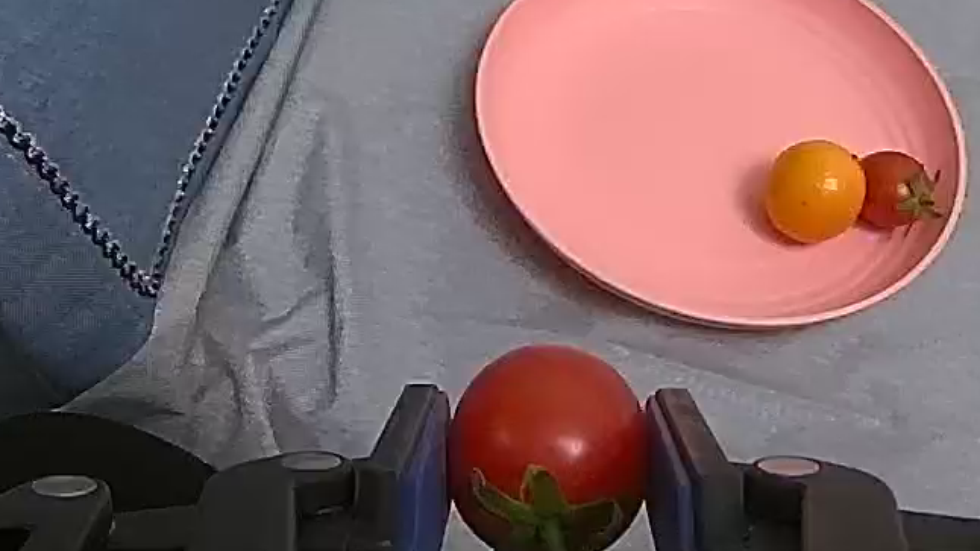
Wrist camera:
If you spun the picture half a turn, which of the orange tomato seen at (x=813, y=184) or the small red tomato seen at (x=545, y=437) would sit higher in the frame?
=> the small red tomato
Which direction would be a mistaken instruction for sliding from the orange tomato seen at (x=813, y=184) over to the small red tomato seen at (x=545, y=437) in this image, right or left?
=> right
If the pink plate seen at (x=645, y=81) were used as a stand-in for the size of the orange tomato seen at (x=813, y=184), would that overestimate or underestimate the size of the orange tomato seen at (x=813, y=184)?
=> overestimate
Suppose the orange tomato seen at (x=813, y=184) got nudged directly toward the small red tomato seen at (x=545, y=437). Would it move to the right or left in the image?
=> left
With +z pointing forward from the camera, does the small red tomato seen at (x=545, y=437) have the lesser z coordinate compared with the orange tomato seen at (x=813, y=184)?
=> yes
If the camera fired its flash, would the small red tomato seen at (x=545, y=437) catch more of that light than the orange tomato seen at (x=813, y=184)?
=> yes
